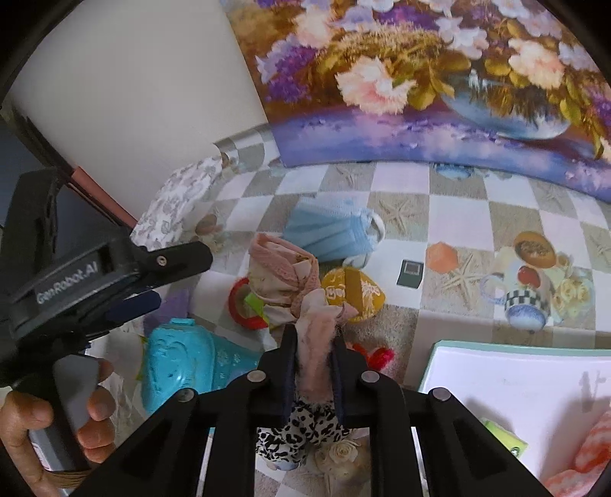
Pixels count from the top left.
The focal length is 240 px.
Prompt: depth of point (x=249, y=223)
Answer in a sentence.
Response: Point (x=249, y=223) sits 11.9 inches from the camera.

Prompt: What depth would a depth sensor at the camera report for the checkered tabletop at (x=451, y=214)? Answer in a sentence.
Response: In this image, the depth of the checkered tabletop at (x=451, y=214) is roughly 7.7 inches.

Prompt: So how far away from us is point (x=461, y=128) in this picture? Answer in a sentence.
Response: Point (x=461, y=128) has a depth from the camera of 7.2 inches.

Prompt: How far is the pink soft doll at (x=290, y=275) from where the picture was taken? Answer in a sentence.
Response: The distance between the lens and the pink soft doll at (x=290, y=275) is 5.6 inches.

Prompt: At what distance from the camera does point (x=330, y=156) appear? Answer in a sentence.
Response: Seen from the camera, point (x=330, y=156) lies at a depth of 11.3 inches.

